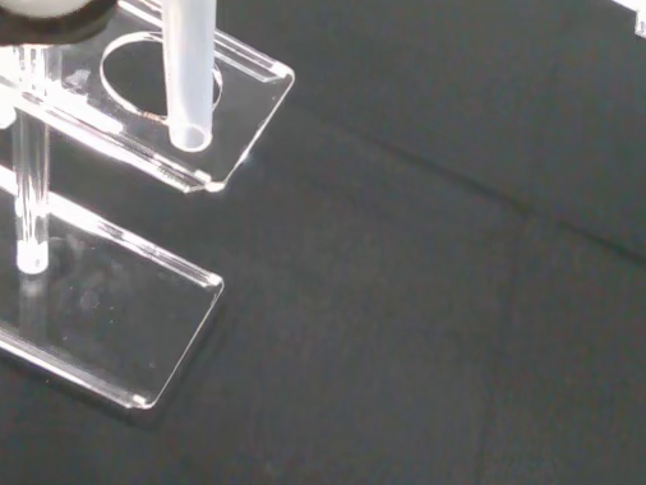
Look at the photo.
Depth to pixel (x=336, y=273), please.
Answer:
20.0 inches
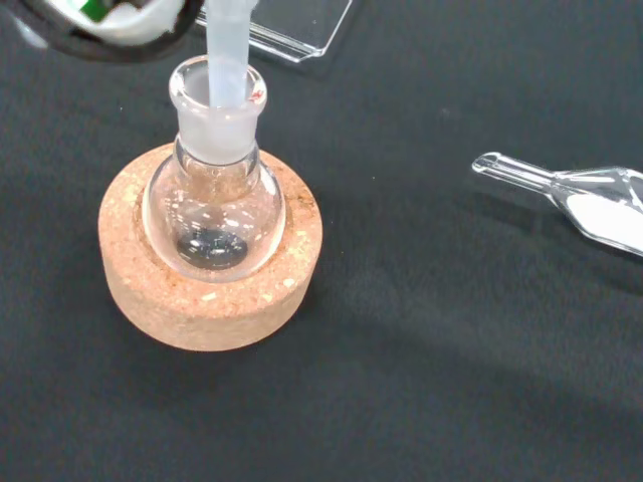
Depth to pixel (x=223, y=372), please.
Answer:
8.7 inches
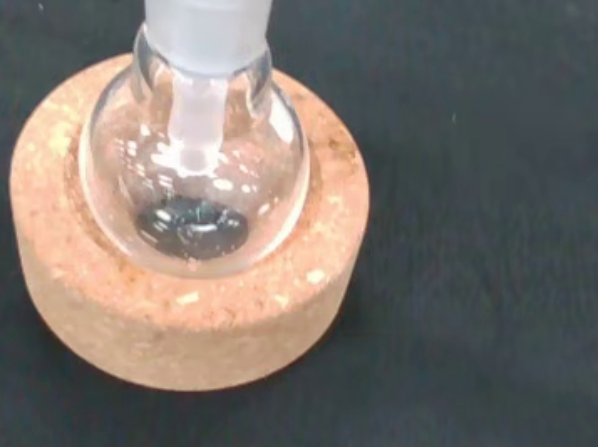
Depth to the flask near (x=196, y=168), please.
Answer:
8.3 inches
